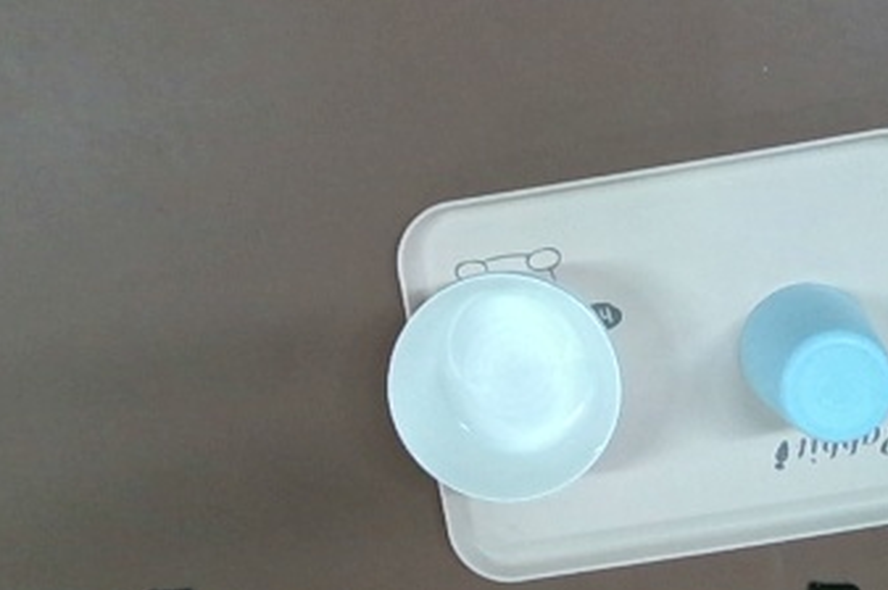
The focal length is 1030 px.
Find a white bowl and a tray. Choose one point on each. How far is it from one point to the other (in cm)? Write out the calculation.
White bowl: pixel (501, 367), depth ≈ 56.4 cm
Tray: pixel (673, 248), depth ≈ 57.1 cm
Gap across the image ≈ 11.5 cm
Depth gap = 57.1 − 56.4 = 0.7 cm
Straight-line distance = √(gap across the image² + depth gap²) = √(11.5² + 0.7²) = 11.5 cm
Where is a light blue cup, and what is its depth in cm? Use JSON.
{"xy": [812, 354], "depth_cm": 48.4}
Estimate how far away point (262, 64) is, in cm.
57.0
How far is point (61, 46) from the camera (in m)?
0.572
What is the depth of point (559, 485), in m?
0.534
